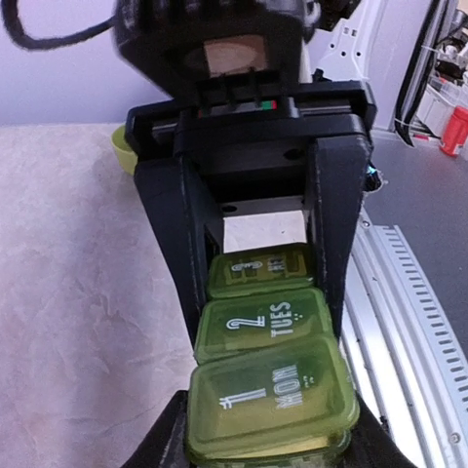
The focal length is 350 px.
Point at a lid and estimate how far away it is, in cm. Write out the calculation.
Position in the image: (236, 326)
Endpoints: (197, 334), (324, 303)
Apparent size = sqrt((324 - 197)^2 + (334 - 303)^2) = 131 px
True size: about 3.8 cm
Distance = focal length * true size / apparent size = 350 * 3.8 / 131 = 10.2 cm
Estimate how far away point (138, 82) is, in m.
0.577
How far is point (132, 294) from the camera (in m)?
0.299
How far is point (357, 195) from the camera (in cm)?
11.2
